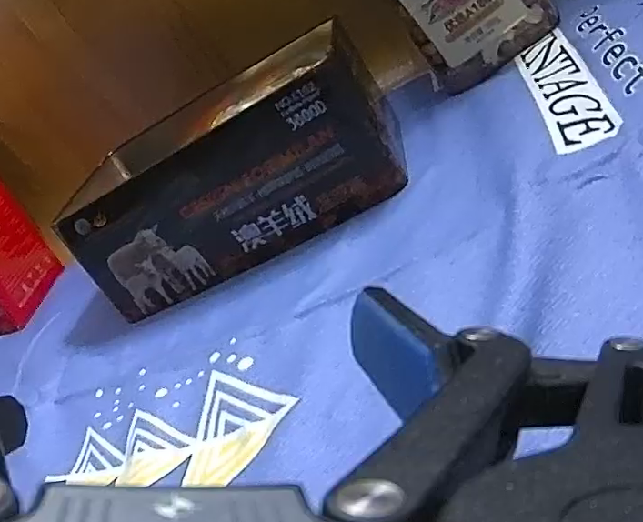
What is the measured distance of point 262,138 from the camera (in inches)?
14.01

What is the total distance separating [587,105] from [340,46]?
0.478 ft

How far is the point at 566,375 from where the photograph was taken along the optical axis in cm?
9.6

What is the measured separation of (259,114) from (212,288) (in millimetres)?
113

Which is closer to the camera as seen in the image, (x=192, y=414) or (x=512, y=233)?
(x=512, y=233)

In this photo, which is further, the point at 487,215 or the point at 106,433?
the point at 106,433

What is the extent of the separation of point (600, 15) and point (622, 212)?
0.16 m

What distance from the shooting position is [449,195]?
1.079ft

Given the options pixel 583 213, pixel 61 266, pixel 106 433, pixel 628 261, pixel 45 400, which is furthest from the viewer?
pixel 61 266

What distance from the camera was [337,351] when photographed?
0.28 metres

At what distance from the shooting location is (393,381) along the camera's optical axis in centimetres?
11.9

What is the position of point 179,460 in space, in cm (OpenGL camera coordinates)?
(-5.8, -8.9, -28.5)

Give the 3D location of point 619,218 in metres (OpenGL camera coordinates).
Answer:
(0.113, 0.011, -0.237)

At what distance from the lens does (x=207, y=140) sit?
357 millimetres

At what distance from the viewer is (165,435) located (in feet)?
0.99

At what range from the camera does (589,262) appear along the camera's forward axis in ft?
0.76

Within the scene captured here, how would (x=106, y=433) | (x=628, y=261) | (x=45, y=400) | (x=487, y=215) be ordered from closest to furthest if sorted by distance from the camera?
(x=628, y=261) → (x=487, y=215) → (x=106, y=433) → (x=45, y=400)

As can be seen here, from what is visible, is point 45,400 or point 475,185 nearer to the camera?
point 475,185

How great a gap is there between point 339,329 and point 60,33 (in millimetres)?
383

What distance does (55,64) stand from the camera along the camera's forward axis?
53.0cm

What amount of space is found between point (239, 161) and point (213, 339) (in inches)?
3.82

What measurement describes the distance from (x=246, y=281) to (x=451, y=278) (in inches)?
5.82

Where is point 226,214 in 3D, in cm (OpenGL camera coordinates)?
(-5.4, 2.7, -38.1)
